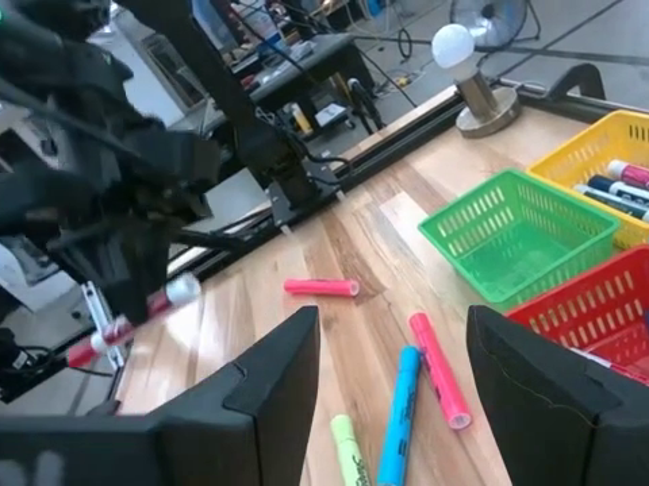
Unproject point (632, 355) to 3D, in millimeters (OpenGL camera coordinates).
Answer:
(210, -77, -283)

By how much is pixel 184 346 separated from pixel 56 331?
304.0 centimetres

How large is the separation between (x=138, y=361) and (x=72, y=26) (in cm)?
48.4

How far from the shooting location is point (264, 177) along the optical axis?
2.339 feet

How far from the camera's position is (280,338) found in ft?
0.285

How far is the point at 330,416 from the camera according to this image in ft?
1.275

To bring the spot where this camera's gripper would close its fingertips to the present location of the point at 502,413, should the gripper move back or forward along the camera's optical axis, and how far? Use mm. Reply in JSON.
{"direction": "back", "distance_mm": 24}

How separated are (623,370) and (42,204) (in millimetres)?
368

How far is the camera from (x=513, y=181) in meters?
0.428

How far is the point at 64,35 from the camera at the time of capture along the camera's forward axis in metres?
0.326

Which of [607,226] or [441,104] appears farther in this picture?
[441,104]

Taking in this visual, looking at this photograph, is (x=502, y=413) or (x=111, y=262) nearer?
(x=502, y=413)

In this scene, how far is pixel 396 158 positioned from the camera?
2.395 feet

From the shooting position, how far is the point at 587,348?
305 mm

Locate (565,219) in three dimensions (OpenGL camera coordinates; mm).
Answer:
(215, 21, -376)

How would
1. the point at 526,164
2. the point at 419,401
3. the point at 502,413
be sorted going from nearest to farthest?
the point at 502,413 < the point at 419,401 < the point at 526,164

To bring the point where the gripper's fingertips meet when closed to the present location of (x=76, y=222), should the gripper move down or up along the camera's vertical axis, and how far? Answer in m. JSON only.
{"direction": "up", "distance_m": 0.032}

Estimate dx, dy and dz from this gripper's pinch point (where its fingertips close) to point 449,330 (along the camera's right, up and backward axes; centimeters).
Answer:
(9.6, -6.0, -28.3)

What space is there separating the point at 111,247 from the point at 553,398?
302 mm

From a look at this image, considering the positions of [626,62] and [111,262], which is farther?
[626,62]

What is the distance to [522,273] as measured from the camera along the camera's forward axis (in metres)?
0.395

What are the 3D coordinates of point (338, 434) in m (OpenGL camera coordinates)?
(0.012, -0.154, -0.350)

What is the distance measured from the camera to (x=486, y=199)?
0.435 metres

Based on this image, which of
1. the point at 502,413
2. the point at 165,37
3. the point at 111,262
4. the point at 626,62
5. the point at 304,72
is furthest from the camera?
the point at 626,62

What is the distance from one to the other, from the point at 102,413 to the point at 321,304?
0.330 meters

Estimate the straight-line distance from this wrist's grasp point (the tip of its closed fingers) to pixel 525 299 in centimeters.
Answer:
23.9
